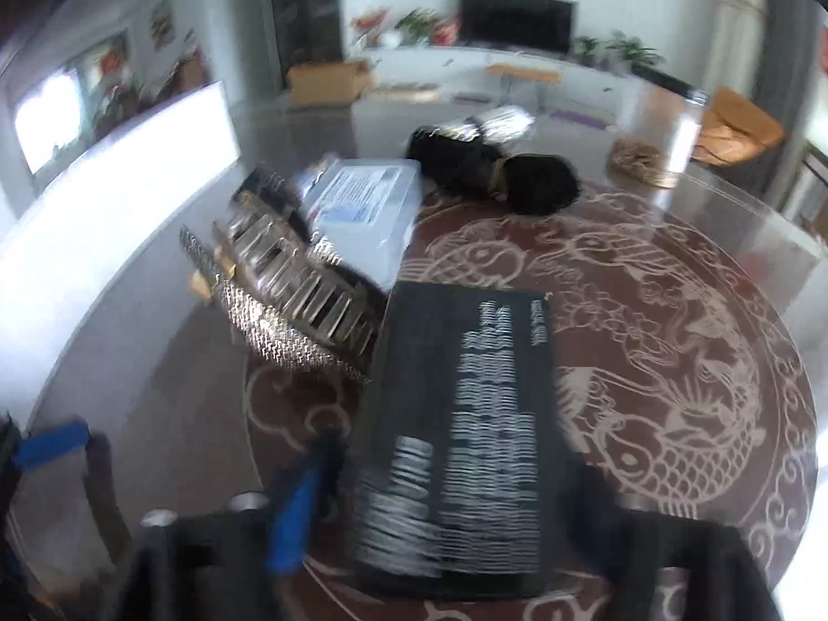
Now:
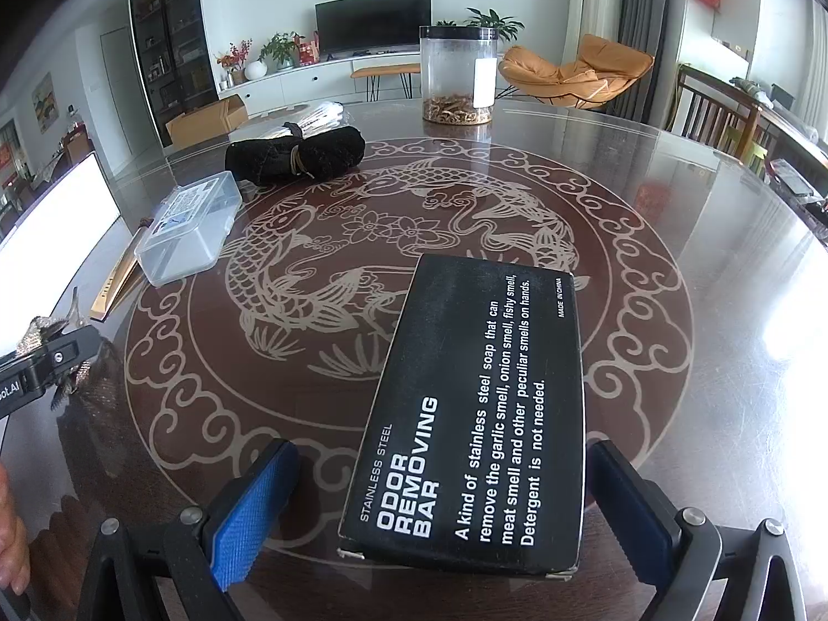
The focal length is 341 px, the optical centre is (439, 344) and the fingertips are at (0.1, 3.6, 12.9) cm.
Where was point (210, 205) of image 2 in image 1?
[399, 206]
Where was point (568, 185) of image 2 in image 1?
[753, 305]
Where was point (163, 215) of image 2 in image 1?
[321, 194]
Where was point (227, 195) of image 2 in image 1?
[413, 195]
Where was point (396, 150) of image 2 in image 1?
[597, 198]
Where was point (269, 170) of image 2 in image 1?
[467, 180]
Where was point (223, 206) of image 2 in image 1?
[408, 209]
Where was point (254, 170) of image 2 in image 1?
[446, 173]
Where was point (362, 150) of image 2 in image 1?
[575, 193]
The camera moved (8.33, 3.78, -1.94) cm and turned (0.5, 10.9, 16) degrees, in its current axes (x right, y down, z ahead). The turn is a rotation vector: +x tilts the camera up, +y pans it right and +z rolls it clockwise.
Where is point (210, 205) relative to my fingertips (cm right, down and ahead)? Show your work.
Match in image 1: (399, 206)
Lens distortion: too large to triangulate
Estimated depth: about 17.5 cm
Right of the camera: about -15.2 cm
Down from the camera: about -9.3 cm
From the fingertips = (right, down, depth) - fingertips = (-15.2, -9.3, 17.5) - (0.1, 3.6, 12.9) = (-15.3, -12.9, 4.6) cm
Would closing now pinch that exact spot? no
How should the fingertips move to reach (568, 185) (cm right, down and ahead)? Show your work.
Match in image 1: (753, 305)
Lens distortion: too large to triangulate
Estimated depth: about 23.8 cm
Right of the camera: about 10.4 cm
Down from the camera: about -12.7 cm
From the fingertips = (right, down, depth) - fingertips = (10.4, -12.7, 23.8) - (0.1, 3.6, 12.9) = (10.3, -16.3, 10.9) cm
Would closing now pinch that exact spot? no
